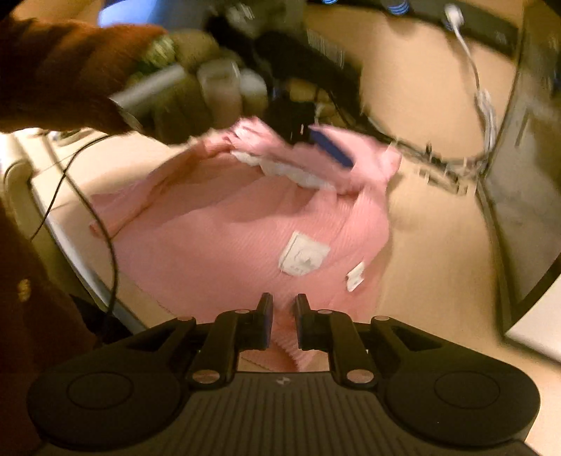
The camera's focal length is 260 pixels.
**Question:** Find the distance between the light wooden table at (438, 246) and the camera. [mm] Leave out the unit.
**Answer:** 279

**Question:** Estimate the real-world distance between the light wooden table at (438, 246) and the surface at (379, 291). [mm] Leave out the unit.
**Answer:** 122

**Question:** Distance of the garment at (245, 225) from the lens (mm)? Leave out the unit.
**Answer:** 253

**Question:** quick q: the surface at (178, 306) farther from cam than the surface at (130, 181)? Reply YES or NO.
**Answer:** NO

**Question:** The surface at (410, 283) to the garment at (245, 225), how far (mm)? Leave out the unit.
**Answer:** 172

